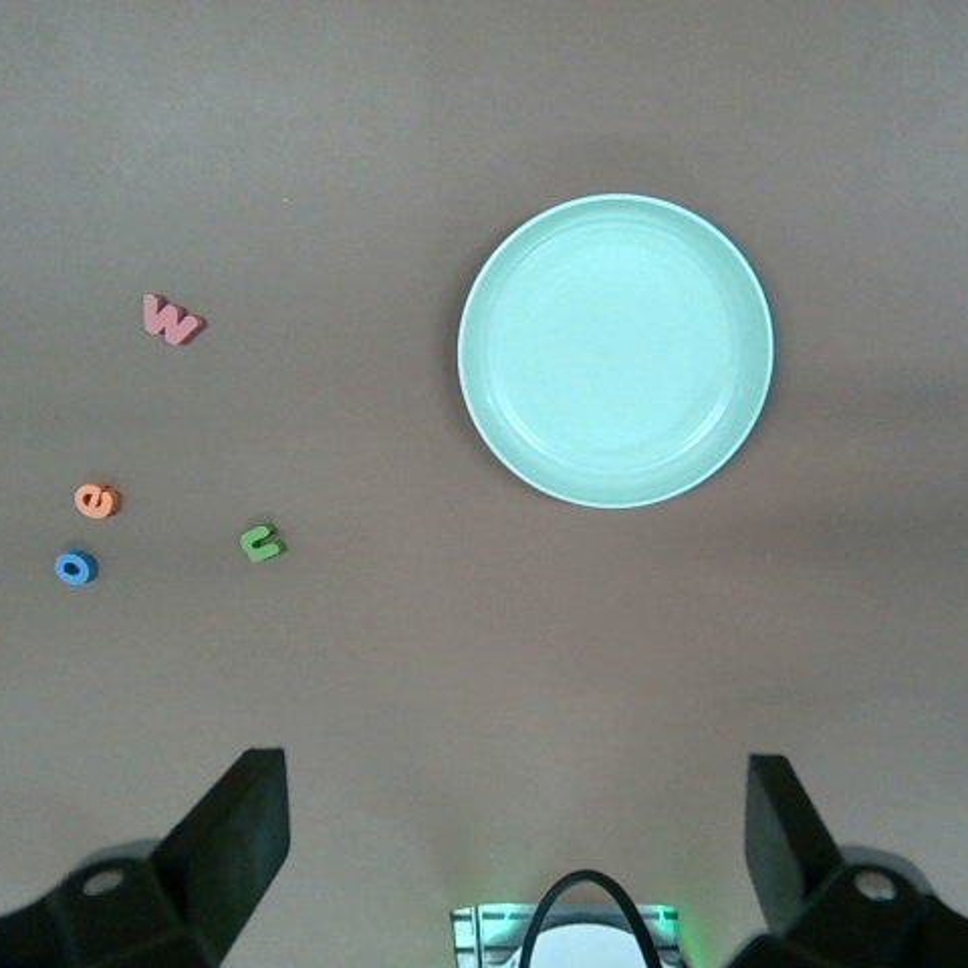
left or right from the jaws to the blue plate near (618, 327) ... right
forward reach from the gripper tips to the blue plate ... 35.9 centimeters
the blue plate vert. offset from the gripper's centerline, wrist cam ... 12.2 centimeters up
